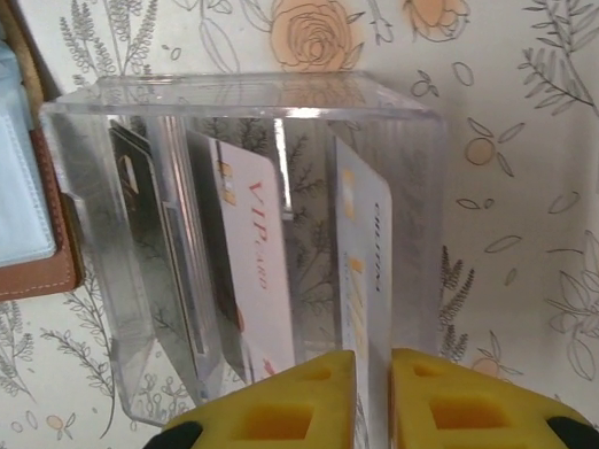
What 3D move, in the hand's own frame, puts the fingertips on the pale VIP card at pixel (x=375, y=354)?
0.1 cm to the right, 0.6 cm up and 0.1 cm back in the gripper frame.
